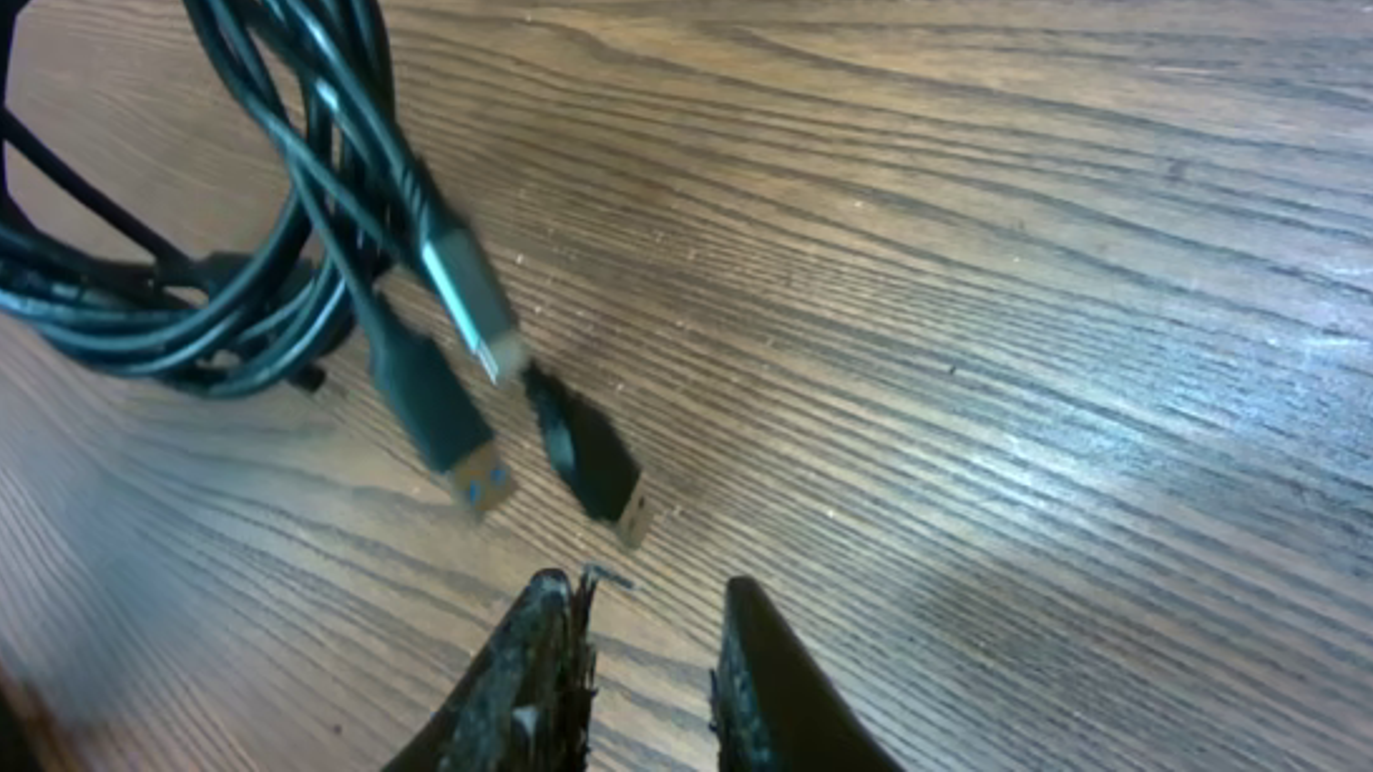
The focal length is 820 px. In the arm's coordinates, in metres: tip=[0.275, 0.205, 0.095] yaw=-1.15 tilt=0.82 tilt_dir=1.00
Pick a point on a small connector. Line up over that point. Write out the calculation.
Small connector: pixel (433, 408)
Spot straight below the gripper: (903, 563)
Error right in the image ≈ -0.065 m
Error up in the image ≈ 0.030 m
Image right, in the arm's axes = (cos(yaw), sin(yaw)) = (cos(-1.15), sin(-1.15)) = (0.408, -0.913)
Image up, in the arm's axes = (-sin(yaw), cos(yaw)) = (0.913, 0.408)
Move = error right * image right + error up * image up = -0.065 * (0.408, -0.913) + 0.030 * (0.913, 0.408) = (0.001, 0.072) m
New position = tip + move = (0.275, 0.205) + (0.001, 0.072) = (0.276, 0.277) m
Distance to move = sqrt(0.001^2 + 0.072^2) = 0.072 m
Lined up to begin with (within 0.02 m)? 0.072 >= 0.02, so no
